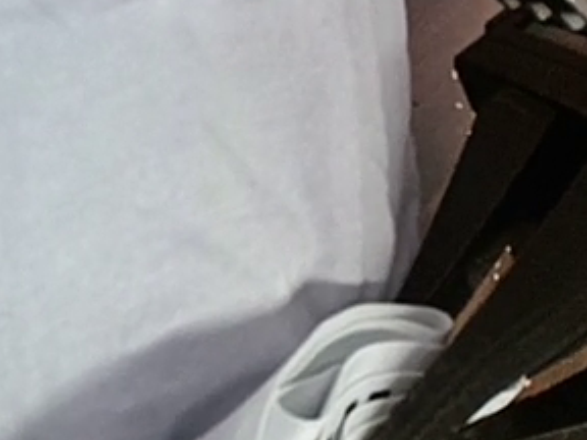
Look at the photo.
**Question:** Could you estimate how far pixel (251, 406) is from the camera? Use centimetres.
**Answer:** The camera is 9.5 cm from pixel (251, 406).

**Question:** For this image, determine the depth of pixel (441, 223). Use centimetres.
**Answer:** The camera is 13.1 cm from pixel (441, 223).

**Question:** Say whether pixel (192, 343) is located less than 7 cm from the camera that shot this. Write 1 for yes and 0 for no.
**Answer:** 0

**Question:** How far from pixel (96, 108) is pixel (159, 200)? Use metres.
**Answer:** Estimated: 0.018 m.

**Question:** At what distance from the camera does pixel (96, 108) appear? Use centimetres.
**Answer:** 10.2 cm.

